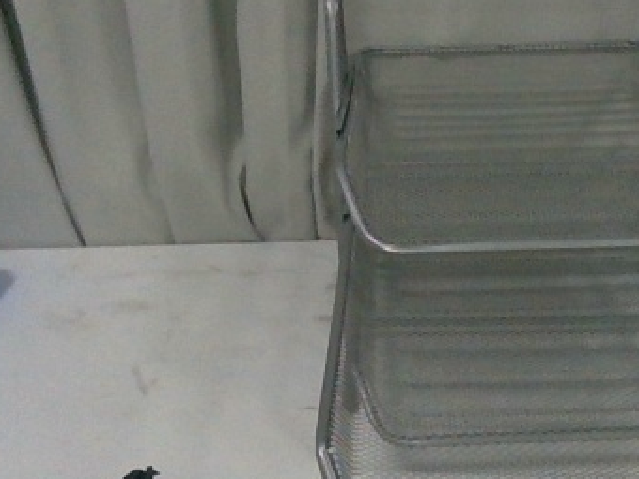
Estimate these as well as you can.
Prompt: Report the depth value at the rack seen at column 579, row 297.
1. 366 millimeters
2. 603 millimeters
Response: 2.

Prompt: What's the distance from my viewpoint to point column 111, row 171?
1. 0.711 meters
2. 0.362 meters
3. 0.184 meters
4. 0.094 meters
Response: 1.

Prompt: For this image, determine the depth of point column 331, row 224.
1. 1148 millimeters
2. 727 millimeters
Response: 2.

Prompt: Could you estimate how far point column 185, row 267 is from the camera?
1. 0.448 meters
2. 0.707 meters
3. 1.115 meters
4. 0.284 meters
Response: 2.

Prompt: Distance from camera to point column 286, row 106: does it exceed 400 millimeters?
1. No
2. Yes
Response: 2.

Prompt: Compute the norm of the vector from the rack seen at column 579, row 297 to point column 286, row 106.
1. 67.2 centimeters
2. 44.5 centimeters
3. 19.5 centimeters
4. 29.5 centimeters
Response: 4.

